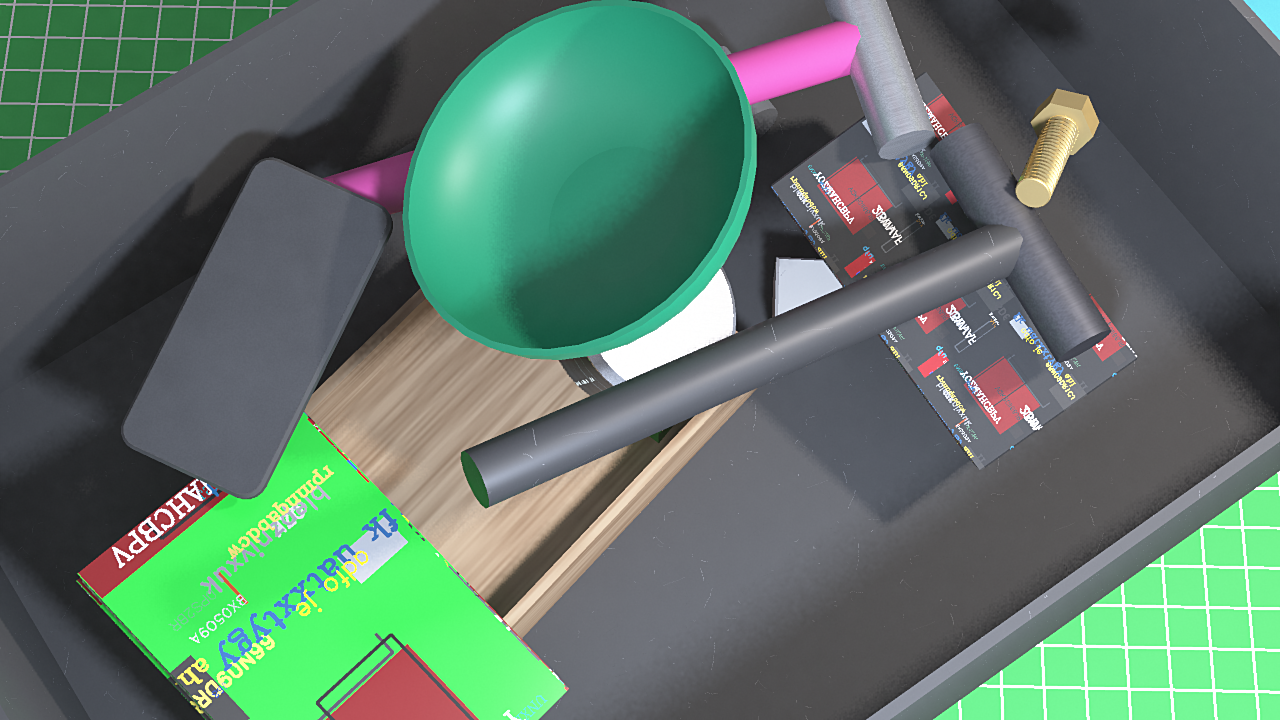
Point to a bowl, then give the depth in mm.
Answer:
(580, 181), 860 mm

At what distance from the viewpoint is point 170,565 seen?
838mm

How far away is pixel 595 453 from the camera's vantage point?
2.508 feet

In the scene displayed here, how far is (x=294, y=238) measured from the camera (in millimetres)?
862

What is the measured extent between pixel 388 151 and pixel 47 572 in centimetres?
27.2

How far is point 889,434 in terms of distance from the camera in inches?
37.31

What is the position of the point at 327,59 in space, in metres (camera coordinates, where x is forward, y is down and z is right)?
(0.889, -0.139, -0.145)

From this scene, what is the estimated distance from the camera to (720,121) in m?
0.82

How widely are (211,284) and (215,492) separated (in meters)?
0.09

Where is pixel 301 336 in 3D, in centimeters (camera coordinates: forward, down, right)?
(85.4, -1.0, -15.1)

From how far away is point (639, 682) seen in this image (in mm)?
908

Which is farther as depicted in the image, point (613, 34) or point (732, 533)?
point (732, 533)

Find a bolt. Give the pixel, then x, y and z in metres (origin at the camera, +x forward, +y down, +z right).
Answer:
(1055, 143), at (0.850, -0.096, 0.184)

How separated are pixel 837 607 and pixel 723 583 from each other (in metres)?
0.06

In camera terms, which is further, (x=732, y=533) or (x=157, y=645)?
(x=732, y=533)

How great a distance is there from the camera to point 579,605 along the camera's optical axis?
921 mm

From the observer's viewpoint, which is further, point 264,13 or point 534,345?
point 264,13

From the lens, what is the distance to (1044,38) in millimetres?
1008

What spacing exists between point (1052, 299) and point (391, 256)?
345 mm
